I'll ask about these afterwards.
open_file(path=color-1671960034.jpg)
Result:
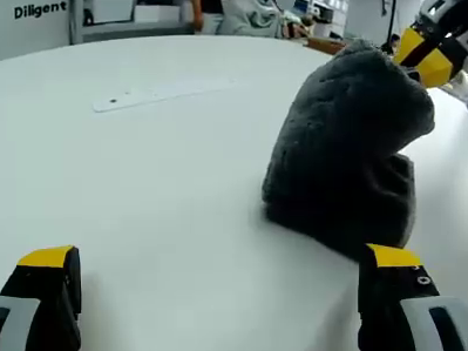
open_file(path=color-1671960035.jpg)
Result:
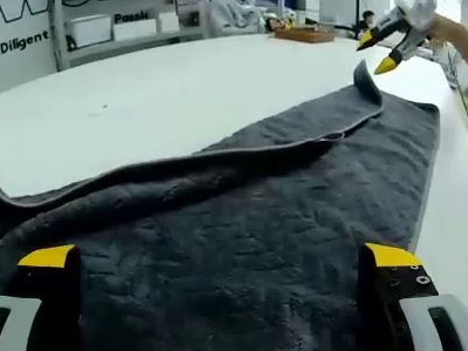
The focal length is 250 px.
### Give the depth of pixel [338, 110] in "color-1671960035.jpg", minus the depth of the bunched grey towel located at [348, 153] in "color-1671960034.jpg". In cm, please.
23.8 cm

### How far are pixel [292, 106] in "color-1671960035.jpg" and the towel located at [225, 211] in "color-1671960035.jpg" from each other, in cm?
about 26.4 cm

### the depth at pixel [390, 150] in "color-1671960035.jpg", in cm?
about 27.8 cm

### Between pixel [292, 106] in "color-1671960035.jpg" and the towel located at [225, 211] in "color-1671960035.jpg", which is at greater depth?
pixel [292, 106] in "color-1671960035.jpg"

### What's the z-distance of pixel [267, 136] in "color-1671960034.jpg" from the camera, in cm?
about 28.5 cm

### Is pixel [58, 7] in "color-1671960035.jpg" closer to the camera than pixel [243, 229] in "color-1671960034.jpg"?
no

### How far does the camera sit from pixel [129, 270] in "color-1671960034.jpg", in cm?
about 13.2 cm

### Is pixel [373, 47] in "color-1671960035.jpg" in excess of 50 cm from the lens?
yes

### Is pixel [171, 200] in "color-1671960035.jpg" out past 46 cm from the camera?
no

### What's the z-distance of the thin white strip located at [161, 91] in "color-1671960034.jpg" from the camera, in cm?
about 35.1 cm

